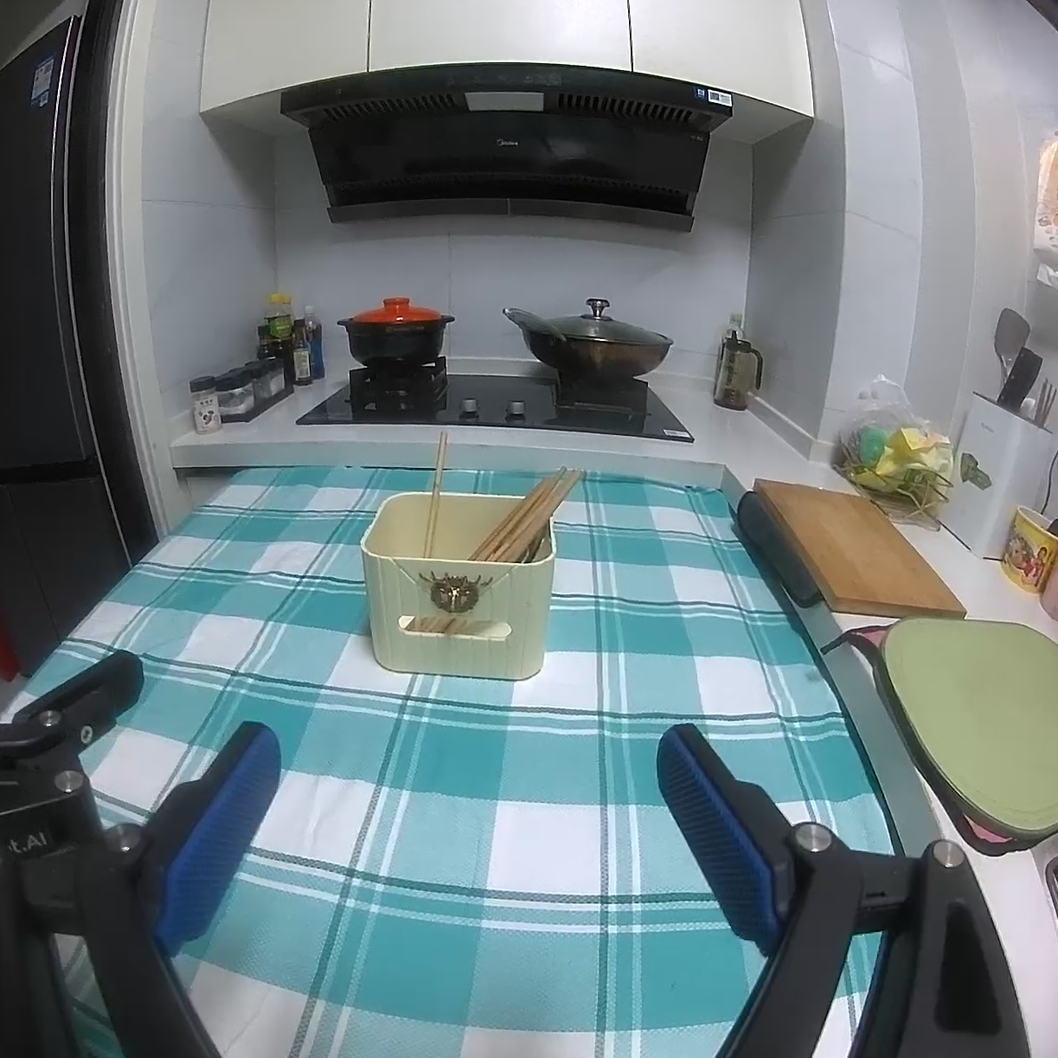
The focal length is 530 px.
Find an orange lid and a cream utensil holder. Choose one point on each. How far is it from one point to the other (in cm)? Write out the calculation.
Orange lid: at (395, 308), depth ≈ 100.6 cm
Cream utensil holder: at (501, 605), depth ≈ 43.5 cm
Difference across the image ≈ 61.0 cm
Depth difference = 100.6 − 43.5 = 57.1 cm
Total distance = √(difference across the image² + depth difference²) = √(61.0² + 57.1²) = 83.6 cm
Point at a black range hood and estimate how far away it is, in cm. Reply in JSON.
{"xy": [602, 144], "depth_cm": 83.6}
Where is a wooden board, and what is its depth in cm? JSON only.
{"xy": [866, 569], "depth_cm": 48.6}
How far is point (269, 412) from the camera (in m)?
1.06
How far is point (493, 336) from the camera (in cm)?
128.9
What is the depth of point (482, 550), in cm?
50.6
